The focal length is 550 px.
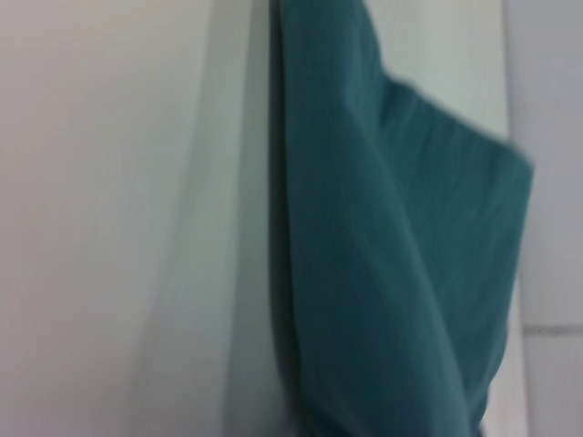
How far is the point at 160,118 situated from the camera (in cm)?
17.5

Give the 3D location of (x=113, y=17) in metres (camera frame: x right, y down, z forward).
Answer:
(-0.050, -0.060, 0.163)

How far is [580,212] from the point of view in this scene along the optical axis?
0.82 metres

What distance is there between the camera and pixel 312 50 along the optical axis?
26.7 centimetres

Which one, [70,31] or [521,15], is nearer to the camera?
[70,31]

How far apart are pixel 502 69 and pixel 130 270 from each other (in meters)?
0.89

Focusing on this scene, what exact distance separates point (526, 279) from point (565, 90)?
1.019 feet

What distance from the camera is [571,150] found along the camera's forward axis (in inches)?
33.54

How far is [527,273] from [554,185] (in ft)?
0.47

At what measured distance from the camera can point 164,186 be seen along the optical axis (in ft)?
0.57

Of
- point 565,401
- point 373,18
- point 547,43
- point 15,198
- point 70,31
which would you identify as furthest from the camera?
point 547,43

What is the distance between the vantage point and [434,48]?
50.0 cm

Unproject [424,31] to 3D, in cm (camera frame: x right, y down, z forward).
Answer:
(11.6, -16.1, 46.9)

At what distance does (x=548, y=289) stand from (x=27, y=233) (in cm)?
81.3

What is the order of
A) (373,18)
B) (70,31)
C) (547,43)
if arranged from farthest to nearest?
1. (547,43)
2. (373,18)
3. (70,31)

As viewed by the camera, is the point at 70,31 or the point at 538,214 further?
the point at 538,214

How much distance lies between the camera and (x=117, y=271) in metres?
0.15

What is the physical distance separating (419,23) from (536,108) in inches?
20.88

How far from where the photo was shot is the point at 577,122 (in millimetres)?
861

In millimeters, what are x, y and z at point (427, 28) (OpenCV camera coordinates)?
(123, -168, 483)

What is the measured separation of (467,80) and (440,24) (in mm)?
123

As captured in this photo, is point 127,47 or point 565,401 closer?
point 127,47

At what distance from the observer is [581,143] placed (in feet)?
2.78
